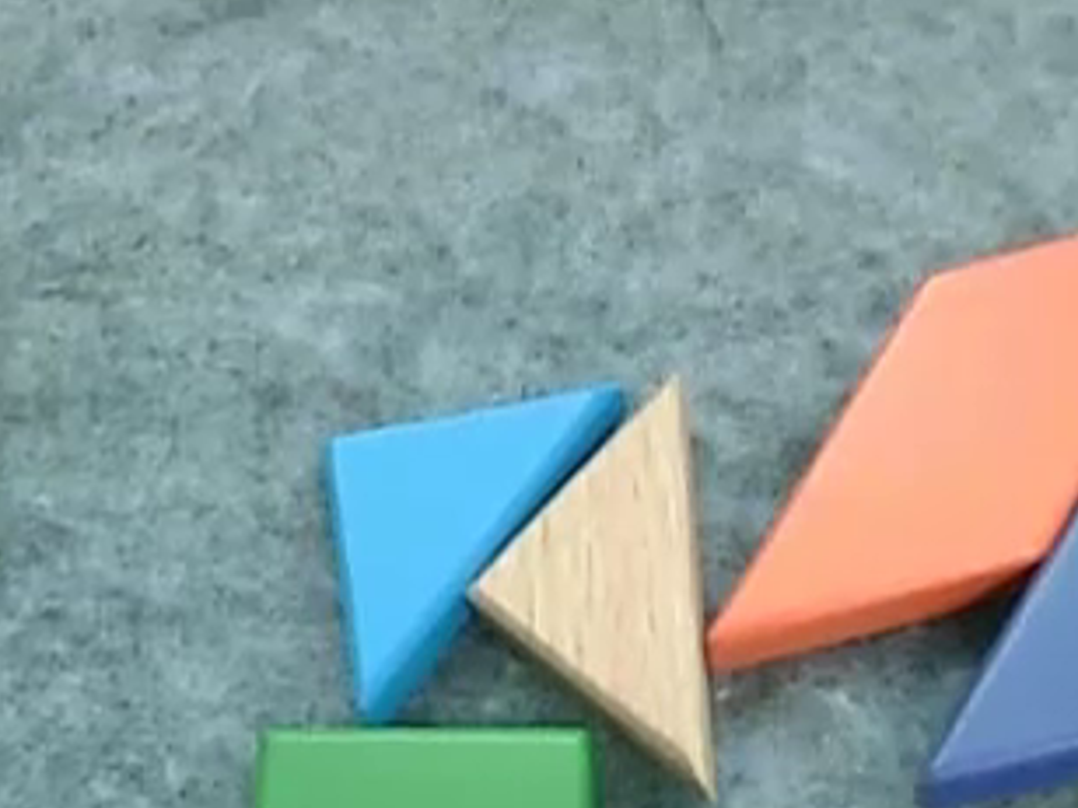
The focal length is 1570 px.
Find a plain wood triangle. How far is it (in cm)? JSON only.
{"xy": [593, 589], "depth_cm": 16.3}
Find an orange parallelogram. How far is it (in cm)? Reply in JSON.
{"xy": [950, 473], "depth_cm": 16.0}
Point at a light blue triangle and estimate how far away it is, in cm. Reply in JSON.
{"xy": [435, 491], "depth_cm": 17.2}
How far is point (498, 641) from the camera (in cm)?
17.2
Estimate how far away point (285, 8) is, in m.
0.216
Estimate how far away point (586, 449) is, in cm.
17.3
